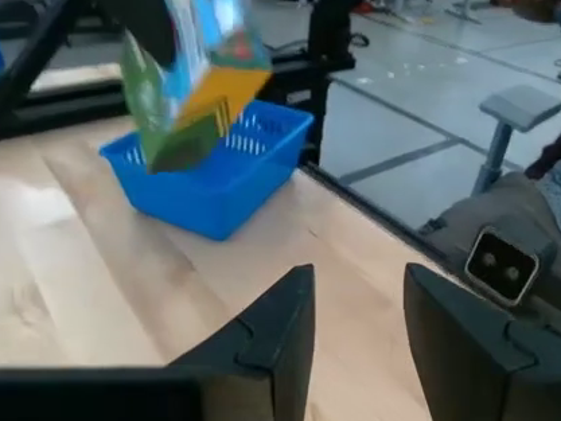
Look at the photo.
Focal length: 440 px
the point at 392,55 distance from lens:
375.7 cm
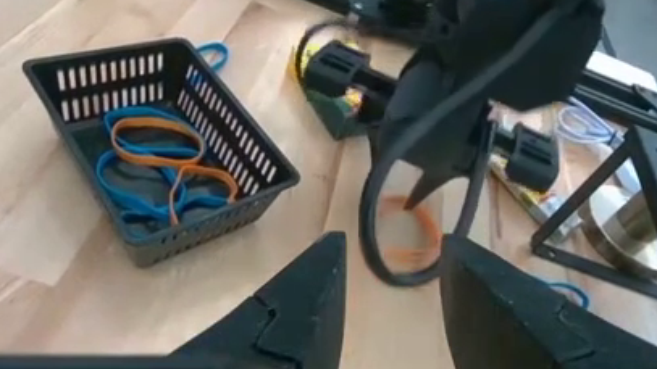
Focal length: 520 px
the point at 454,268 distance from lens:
9.3 cm
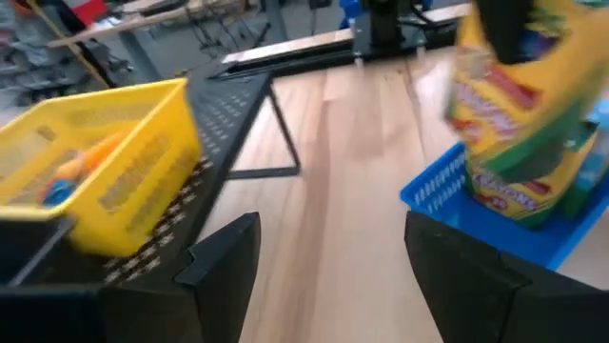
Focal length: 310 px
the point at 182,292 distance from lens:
5.7 cm
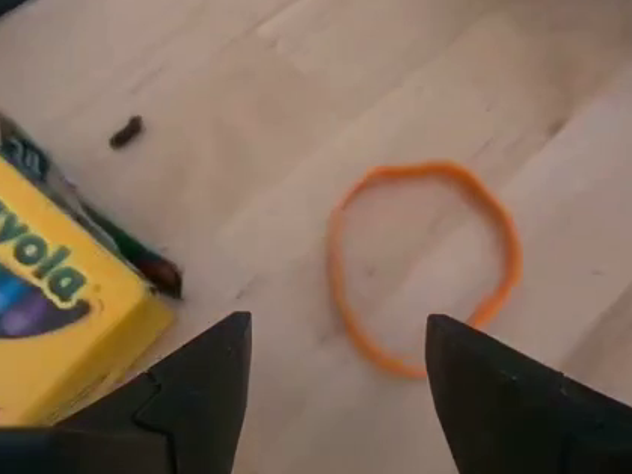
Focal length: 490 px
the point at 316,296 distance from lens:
13.6 cm
